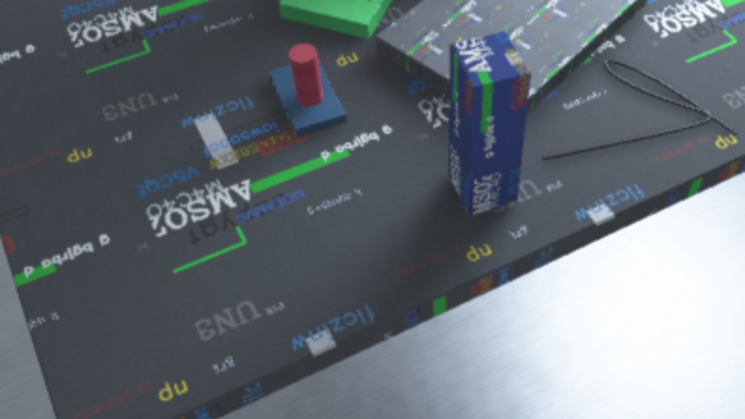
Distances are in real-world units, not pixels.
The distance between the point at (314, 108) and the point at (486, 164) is 19.6 cm.
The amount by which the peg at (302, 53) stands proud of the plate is 5.5 cm.
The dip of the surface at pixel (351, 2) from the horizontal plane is 0 deg.
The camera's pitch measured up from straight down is 38 deg.
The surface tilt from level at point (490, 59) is 0 deg.
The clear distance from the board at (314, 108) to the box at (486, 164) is 11.2 cm.
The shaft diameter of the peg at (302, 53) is 2.4 cm.
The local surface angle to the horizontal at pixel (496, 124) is 90 deg.
